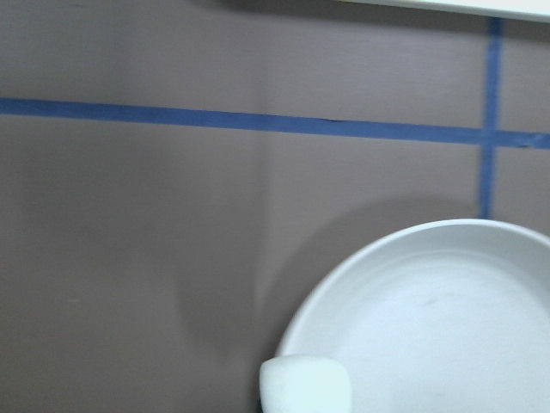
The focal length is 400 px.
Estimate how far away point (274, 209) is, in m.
0.231
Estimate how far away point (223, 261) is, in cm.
22.8
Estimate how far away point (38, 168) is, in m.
0.225
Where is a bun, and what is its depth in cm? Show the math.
Pixel: (305, 385)
Edges: (259, 384), (351, 384)
Apparent size = 351 - 259 = 92 px
Real size ≈ 3.3 cm
Depth = focal length × real size / apparent size = 400 × 3.3 / 92 = 14.3 cm
